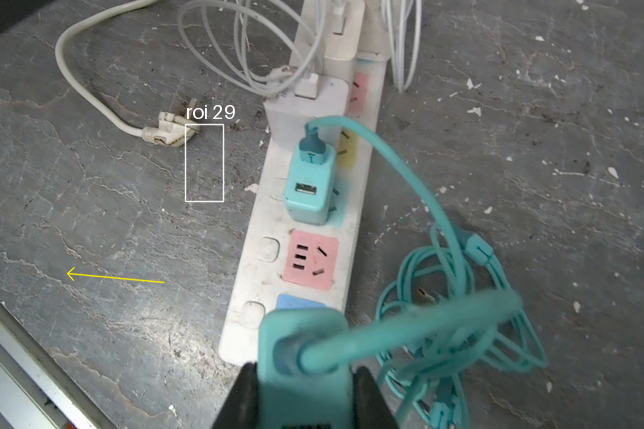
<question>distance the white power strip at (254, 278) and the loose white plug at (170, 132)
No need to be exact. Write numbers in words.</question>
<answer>one hundred thirty-six millimetres</answer>
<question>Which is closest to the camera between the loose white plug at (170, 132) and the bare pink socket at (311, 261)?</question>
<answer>the bare pink socket</answer>
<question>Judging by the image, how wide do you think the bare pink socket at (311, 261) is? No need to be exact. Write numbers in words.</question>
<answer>thirty-four millimetres</answer>
